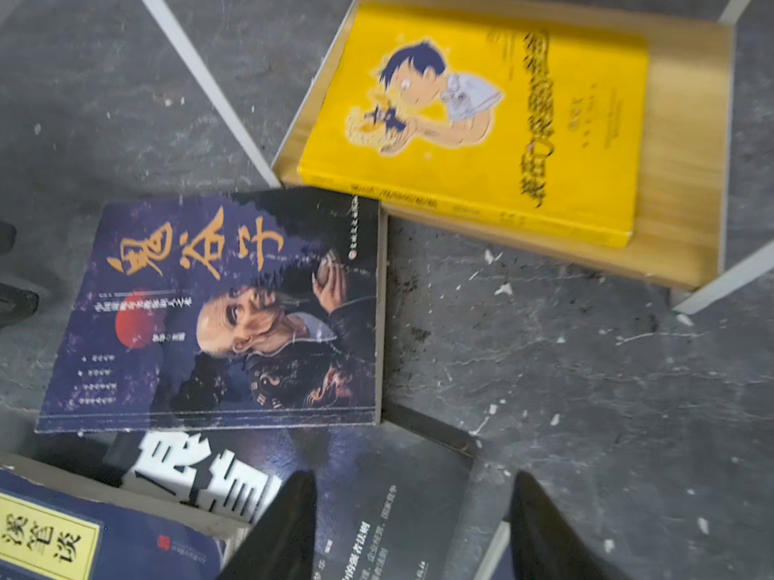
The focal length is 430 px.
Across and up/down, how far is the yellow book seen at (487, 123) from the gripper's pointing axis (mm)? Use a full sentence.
The sideways and vertical offset from the gripper's axis to the yellow book seen at (487, 123) is 45 millimeters to the right and 31 millimeters up.
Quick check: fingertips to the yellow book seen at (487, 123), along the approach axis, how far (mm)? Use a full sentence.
Only counting the approach direction, the yellow book seen at (487, 123) is forward of the fingertip plane by 222 millimeters.
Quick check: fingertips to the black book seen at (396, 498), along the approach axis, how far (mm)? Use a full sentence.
Only counting the approach direction, the black book seen at (396, 498) is forward of the fingertip plane by 88 millimeters.
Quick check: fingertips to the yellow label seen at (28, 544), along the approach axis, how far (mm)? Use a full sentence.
Only counting the approach direction, the yellow label seen at (28, 544) is forward of the fingertip plane by 76 millimeters.
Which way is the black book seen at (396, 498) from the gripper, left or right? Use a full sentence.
Relative to the end effector, the black book seen at (396, 498) falls on the left.
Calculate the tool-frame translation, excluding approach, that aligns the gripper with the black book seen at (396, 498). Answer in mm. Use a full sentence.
Aligning the claw with the black book seen at (396, 498) in the gripper's frame takes 12 millimeters to the left and 130 millimeters down.
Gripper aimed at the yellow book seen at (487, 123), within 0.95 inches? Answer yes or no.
no
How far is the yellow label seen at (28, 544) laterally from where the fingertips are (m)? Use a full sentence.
Seen from the wrist camera, the yellow label seen at (28, 544) is offset from the fingertips by 0.212 meters to the left.
